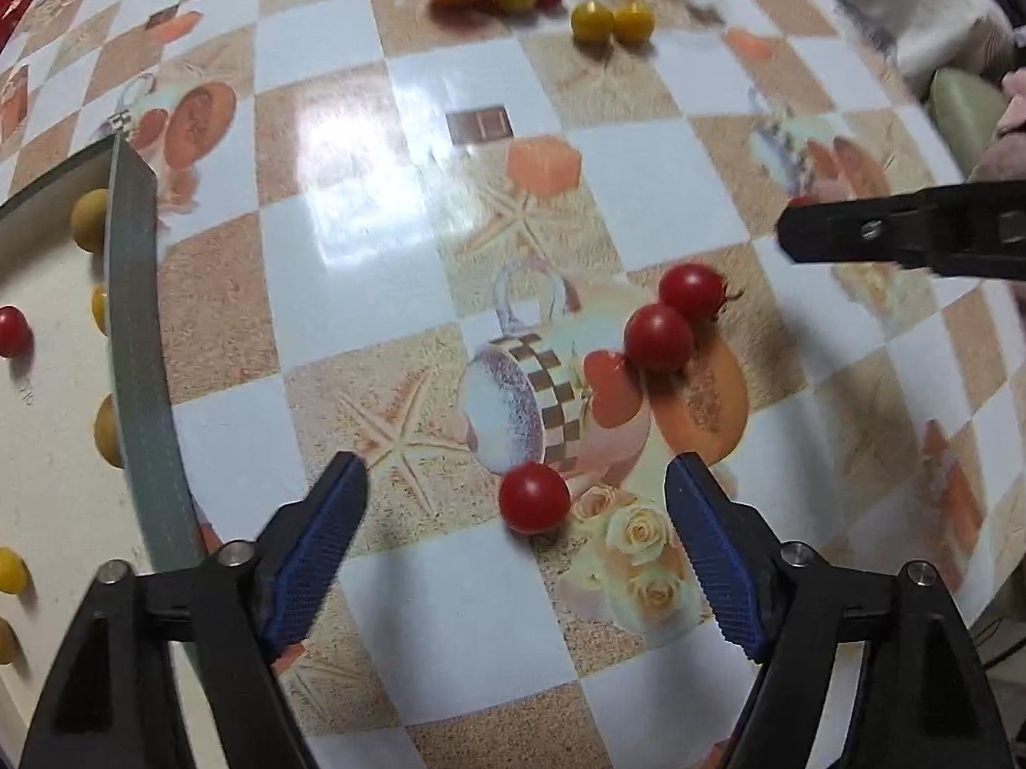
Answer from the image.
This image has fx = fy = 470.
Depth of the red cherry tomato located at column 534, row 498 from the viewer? 13.1 centimetres from the camera.
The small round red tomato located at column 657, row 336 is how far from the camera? About 14.6 centimetres from the camera.
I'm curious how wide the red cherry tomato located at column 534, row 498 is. My estimate is 2.1 centimetres.
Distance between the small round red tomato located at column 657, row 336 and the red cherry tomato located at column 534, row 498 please It comes to 6.3 centimetres.
